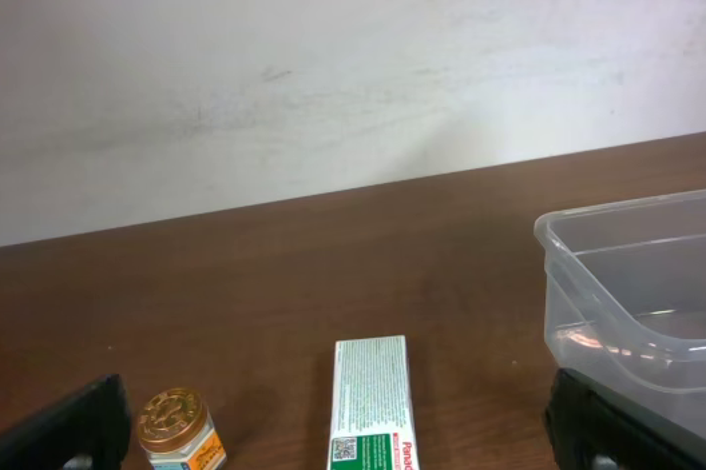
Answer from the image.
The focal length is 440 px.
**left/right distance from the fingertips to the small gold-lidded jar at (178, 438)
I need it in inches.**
3.5in to the left

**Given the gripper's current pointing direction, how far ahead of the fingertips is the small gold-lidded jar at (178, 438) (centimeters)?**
around 9.5cm

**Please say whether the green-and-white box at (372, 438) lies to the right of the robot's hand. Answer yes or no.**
yes

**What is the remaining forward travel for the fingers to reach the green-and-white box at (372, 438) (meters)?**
around 0.099m

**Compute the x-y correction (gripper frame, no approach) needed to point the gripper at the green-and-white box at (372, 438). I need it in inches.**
0.7in to the right; 5.3in down

